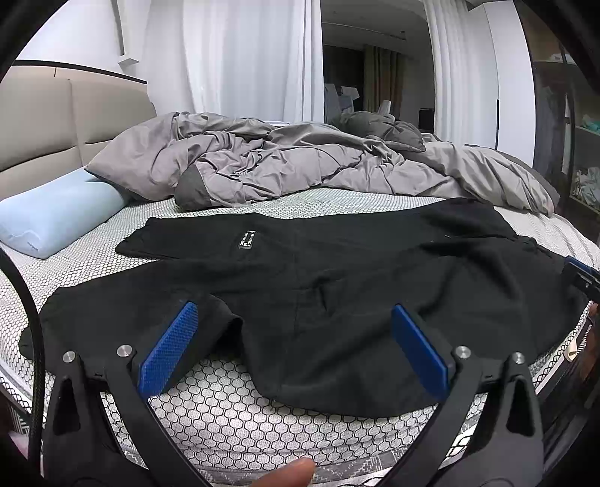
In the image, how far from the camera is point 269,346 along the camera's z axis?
0.19 m

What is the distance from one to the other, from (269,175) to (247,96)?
1.60 meters

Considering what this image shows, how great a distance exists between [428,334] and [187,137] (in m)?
0.93

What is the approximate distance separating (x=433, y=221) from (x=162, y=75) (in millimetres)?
2353

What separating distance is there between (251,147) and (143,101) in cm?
135.8

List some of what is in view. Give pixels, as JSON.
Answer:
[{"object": "beige padded headboard", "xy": [41, 127]}]

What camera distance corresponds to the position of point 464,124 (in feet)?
6.84

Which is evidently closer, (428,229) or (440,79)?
(428,229)

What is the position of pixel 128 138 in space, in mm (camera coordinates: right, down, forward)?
(-582, -357, 613)

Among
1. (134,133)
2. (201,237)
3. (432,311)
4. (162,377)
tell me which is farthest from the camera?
(134,133)

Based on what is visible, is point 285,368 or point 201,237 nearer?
point 285,368

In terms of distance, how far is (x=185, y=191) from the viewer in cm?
58.6

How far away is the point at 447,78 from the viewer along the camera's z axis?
1839mm

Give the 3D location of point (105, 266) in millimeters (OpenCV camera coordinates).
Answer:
(-339, 50, 318)

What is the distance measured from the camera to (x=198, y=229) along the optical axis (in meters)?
0.46

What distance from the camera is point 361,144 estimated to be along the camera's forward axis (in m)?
0.79

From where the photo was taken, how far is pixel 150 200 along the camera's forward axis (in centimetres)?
65.9

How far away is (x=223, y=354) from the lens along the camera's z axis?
0.19 m
